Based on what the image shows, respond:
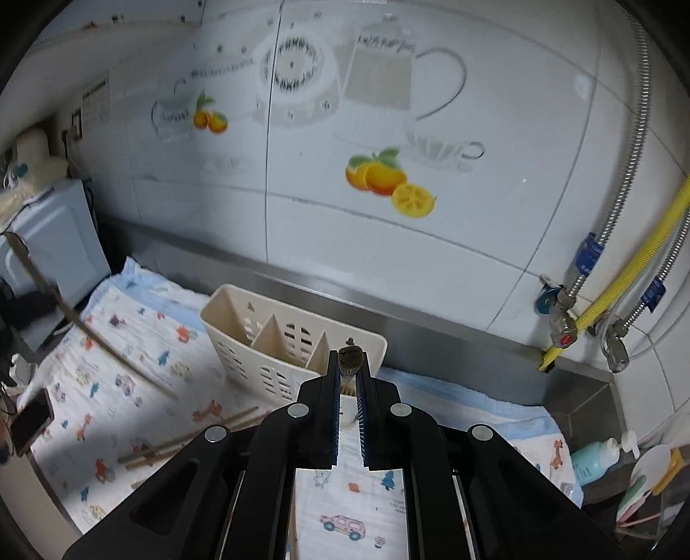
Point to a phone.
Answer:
[30, 422]

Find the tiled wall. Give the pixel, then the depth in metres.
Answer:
[388,216], 0.282 metres

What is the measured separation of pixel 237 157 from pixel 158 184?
0.198 meters

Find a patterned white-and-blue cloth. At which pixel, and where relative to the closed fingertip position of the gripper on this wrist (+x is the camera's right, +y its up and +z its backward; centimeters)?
(142,345), offset (-34.7, -5.3, -22.4)

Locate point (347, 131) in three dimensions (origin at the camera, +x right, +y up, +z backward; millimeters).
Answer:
(4, 165, -234)

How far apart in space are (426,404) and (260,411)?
242 millimetres

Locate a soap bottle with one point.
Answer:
[595, 457]

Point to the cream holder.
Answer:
[259, 345]

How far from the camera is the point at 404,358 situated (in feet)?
1.237

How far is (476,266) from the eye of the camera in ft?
0.928

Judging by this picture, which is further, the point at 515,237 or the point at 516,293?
the point at 516,293

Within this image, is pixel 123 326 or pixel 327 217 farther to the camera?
pixel 123 326

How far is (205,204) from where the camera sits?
1.138 feet

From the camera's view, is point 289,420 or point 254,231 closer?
point 289,420

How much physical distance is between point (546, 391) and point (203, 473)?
0.492m

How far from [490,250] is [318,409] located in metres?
0.267

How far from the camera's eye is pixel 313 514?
0.756 feet

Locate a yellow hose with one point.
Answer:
(625, 276)

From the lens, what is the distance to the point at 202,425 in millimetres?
289

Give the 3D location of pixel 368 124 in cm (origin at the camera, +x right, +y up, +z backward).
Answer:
(2.4, 16.7, -22.4)

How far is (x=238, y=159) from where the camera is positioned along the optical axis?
0.941 ft

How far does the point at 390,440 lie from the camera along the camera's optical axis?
7.2 cm

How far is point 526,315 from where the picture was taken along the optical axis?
11.65 inches
